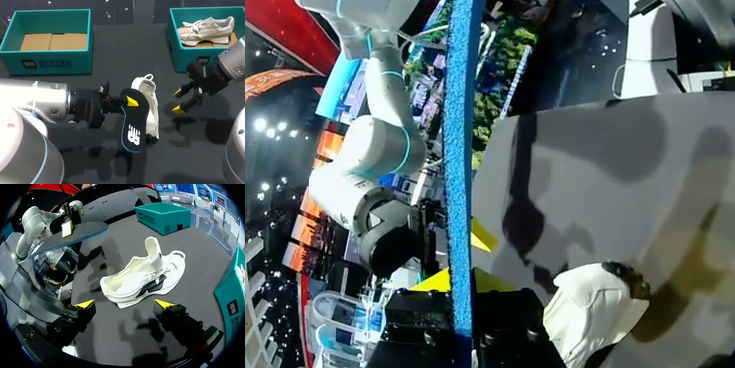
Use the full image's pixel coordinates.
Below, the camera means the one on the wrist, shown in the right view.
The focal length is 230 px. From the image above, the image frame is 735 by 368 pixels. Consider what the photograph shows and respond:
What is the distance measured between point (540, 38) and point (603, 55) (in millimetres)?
1495

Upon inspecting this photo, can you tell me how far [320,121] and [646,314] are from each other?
5952 mm

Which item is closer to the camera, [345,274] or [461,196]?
[461,196]

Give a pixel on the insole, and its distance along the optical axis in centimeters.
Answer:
(461, 142), 6.1 centimeters

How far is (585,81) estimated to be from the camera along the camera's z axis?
5.489 feet

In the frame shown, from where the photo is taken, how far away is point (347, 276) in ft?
15.487

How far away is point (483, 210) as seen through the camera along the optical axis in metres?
0.767

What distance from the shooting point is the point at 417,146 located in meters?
0.442

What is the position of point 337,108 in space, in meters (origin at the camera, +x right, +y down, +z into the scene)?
(-1.465, -0.746, 1.785)

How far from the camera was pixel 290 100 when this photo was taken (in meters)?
3.109

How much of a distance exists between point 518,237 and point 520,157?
24.0cm

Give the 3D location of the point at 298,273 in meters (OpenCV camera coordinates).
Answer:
(-4.918, 2.335, 4.073)

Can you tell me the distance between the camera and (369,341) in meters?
3.545

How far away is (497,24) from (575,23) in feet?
3.059

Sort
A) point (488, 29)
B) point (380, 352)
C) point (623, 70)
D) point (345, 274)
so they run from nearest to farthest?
point (380, 352), point (623, 70), point (488, 29), point (345, 274)

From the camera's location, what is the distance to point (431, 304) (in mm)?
77

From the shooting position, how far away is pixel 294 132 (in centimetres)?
369.4

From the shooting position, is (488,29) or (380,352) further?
(488,29)
